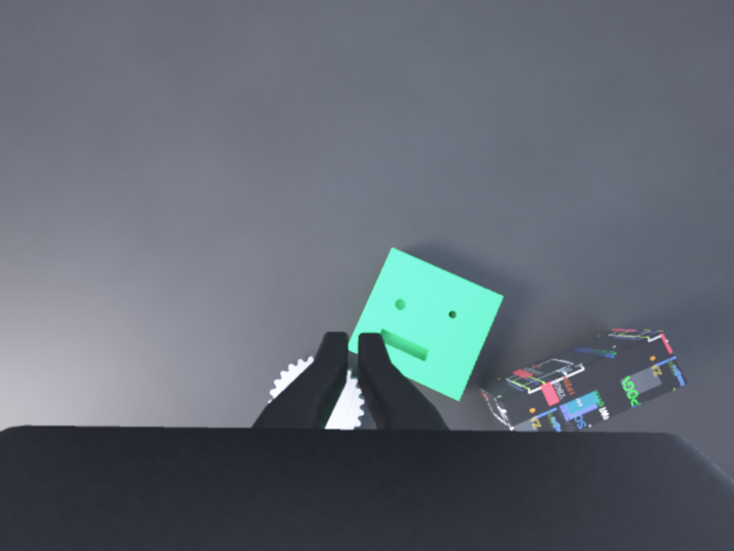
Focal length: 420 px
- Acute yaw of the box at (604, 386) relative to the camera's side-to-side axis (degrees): 23 degrees
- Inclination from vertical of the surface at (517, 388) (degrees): 1 degree
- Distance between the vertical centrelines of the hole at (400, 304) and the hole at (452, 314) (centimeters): 3 cm
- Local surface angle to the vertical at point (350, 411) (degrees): 90 degrees
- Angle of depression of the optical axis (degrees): 84 degrees
